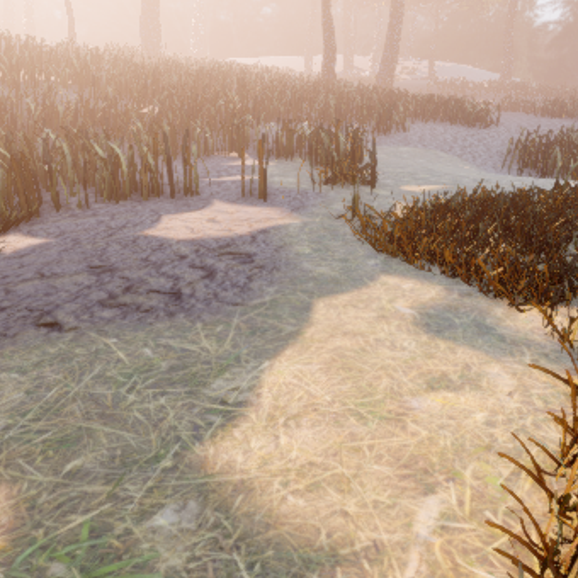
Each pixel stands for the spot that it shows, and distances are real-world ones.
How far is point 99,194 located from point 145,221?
251 cm

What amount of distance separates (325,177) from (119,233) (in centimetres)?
515

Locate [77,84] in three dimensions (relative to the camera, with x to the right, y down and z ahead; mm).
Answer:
(-8163, -7907, 21676)

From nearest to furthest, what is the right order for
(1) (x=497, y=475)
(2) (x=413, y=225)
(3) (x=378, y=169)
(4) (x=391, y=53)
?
(1) (x=497, y=475) < (2) (x=413, y=225) < (3) (x=378, y=169) < (4) (x=391, y=53)

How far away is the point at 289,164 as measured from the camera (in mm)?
14797

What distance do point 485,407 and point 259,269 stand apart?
11.3ft

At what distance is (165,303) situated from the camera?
18.4ft

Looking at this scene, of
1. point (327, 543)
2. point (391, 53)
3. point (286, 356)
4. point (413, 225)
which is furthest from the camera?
point (391, 53)

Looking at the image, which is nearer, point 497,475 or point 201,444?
point 497,475

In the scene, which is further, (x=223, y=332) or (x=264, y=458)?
(x=223, y=332)

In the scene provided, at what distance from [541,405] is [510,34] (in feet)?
214

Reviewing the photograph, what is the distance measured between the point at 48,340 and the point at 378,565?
3.49 meters

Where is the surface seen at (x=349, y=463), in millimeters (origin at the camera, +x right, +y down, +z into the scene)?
(372, 1067, 3280)

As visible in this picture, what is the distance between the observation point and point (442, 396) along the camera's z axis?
13.1 ft

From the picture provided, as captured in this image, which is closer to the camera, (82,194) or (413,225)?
(413,225)

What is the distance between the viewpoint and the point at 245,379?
4.19 metres

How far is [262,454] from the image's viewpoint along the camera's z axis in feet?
11.0

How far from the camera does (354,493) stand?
3032 mm

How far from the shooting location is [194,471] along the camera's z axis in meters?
3.21

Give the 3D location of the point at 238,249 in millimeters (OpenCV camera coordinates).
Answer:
(-668, -532, 7404)

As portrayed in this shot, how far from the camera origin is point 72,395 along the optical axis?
3.99 metres

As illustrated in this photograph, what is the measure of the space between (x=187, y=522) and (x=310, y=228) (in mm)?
6062

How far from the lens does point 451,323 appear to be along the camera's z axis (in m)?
5.26
